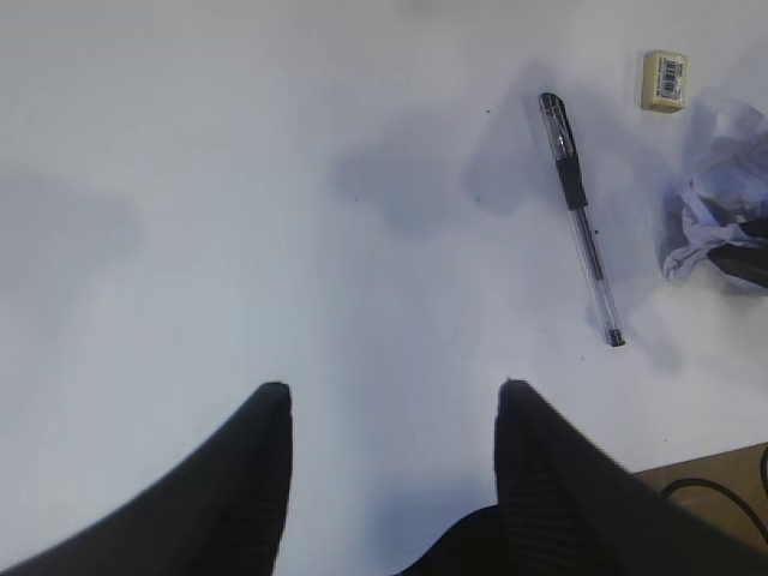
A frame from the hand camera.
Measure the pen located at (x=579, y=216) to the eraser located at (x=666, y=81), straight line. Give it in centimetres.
The 3D distance between the pen located at (x=579, y=216) and the eraser located at (x=666, y=81) comes to 9.5 cm.
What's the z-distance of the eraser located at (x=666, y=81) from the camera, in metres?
The camera is separated from the eraser located at (x=666, y=81) by 0.349 m.
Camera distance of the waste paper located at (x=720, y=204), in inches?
The camera sees the waste paper located at (x=720, y=204) at a depth of 13.3 in.
